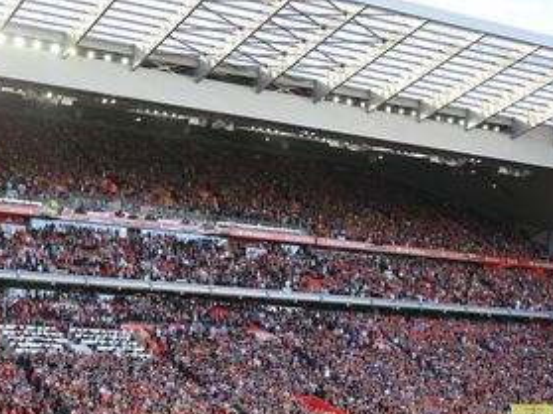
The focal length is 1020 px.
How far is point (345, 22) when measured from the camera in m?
42.0

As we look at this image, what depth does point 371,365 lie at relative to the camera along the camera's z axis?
50.2m

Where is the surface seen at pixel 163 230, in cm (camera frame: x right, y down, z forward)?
(-582, 122, 5246)

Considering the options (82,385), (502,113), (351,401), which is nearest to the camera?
(82,385)

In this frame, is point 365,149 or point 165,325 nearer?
point 165,325

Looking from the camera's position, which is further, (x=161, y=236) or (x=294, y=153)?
(x=294, y=153)

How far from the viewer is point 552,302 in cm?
6341

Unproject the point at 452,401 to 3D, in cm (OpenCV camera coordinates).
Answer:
(827, 912, 4951)

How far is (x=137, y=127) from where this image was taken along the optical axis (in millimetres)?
58292

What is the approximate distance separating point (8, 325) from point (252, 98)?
1573 centimetres

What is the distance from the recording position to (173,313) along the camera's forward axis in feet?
160

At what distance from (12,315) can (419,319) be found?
23.9m

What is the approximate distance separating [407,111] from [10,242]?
21.5 m

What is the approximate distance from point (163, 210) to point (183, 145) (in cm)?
777

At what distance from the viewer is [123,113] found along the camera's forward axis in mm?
57234

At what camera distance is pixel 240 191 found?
58.3 metres

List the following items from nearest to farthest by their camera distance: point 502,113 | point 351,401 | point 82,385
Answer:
point 82,385 → point 351,401 → point 502,113

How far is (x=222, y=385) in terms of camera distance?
4370cm

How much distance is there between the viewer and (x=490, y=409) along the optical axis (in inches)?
1970

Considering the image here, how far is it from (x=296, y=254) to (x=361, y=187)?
10.8 metres

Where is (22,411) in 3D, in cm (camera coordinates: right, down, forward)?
(-922, 742, 3705)

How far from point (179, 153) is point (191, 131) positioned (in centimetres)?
214
